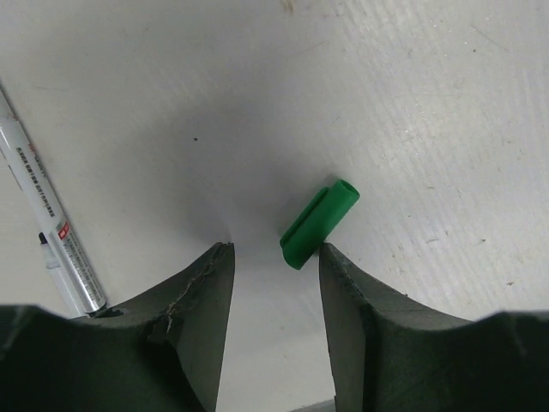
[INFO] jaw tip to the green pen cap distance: 3.5 cm
